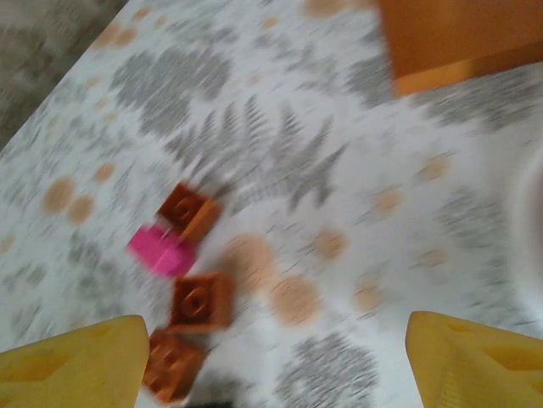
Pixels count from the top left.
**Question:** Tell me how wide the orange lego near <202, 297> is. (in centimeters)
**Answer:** 3.5

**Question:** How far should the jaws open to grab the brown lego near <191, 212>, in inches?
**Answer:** 1.5

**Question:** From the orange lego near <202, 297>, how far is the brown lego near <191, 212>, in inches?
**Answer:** 2.3

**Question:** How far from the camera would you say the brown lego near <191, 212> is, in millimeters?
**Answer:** 223

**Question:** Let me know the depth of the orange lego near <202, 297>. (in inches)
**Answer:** 7.7

